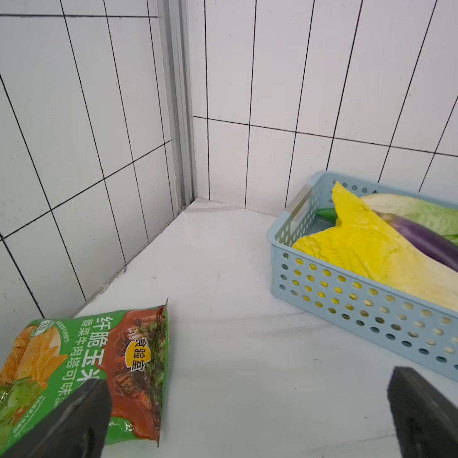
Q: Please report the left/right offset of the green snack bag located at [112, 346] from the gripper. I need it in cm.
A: 10.6 left
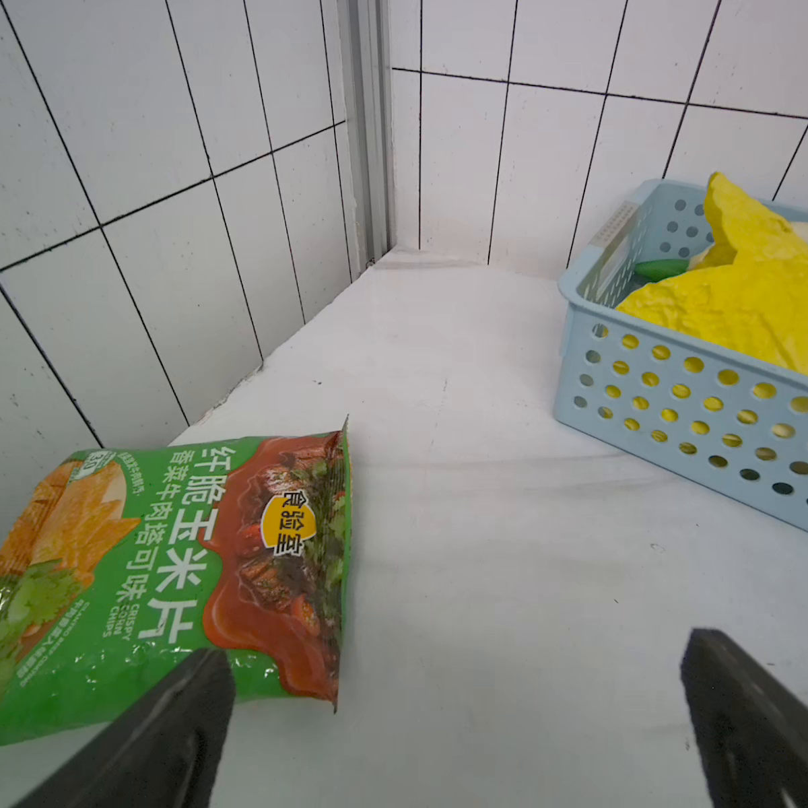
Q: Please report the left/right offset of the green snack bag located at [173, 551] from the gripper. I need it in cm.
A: 9.9 left
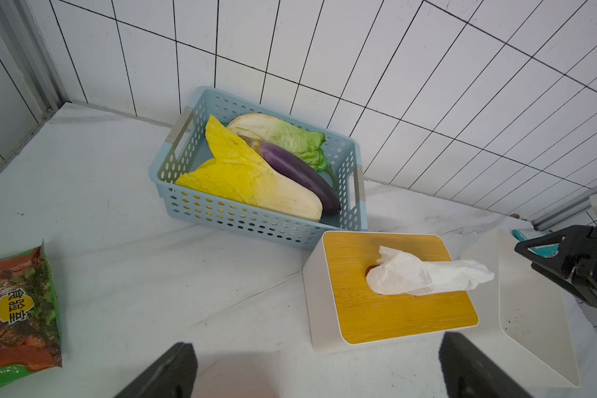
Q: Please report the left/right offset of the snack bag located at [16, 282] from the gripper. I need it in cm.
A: 27.8 left
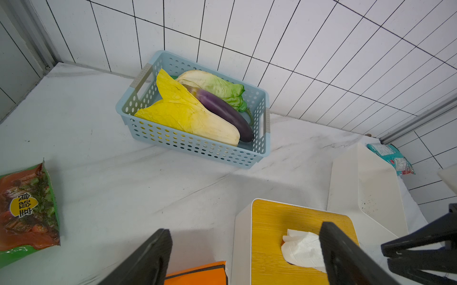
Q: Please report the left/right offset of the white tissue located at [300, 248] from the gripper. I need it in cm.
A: 9.5 right
